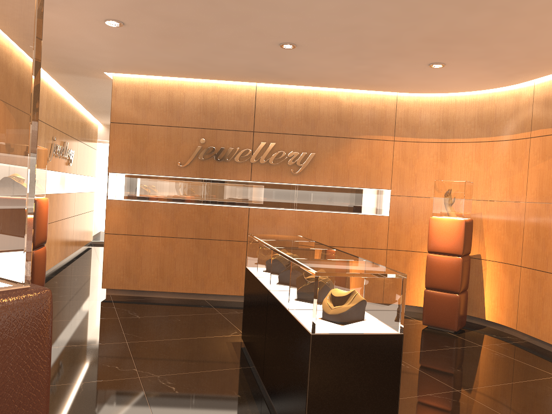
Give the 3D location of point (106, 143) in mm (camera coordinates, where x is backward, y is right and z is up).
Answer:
(-13252, -4700, 1771)

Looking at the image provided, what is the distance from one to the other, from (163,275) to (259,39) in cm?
386

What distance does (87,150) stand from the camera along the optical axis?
11634 mm

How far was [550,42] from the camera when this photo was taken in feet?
15.3

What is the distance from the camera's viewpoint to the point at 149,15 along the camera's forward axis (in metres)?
4.59

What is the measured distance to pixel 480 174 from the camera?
22.4 ft

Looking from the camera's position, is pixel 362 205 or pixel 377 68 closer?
pixel 377 68

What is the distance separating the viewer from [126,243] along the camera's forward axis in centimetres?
720

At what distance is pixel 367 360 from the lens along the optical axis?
294 centimetres

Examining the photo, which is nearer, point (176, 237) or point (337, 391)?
point (337, 391)

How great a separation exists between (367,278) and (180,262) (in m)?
4.76

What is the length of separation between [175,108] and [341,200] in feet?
9.40

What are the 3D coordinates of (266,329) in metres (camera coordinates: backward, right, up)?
(-4.07, -0.08, -1.04)

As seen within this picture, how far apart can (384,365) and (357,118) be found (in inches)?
193

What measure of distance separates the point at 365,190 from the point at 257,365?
3724mm

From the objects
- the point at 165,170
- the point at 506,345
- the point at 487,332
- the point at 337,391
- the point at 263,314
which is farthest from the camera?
the point at 165,170

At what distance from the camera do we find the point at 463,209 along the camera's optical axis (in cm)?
620

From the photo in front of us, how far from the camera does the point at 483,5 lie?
153 inches

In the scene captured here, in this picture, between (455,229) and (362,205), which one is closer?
(455,229)

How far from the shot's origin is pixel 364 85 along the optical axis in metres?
6.85

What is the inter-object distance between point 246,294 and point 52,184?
16.5ft

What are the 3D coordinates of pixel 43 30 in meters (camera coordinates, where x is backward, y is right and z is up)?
(-5.23, -2.54, 1.93)

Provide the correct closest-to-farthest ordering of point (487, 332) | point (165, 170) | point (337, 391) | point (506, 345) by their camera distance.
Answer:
1. point (337, 391)
2. point (506, 345)
3. point (487, 332)
4. point (165, 170)
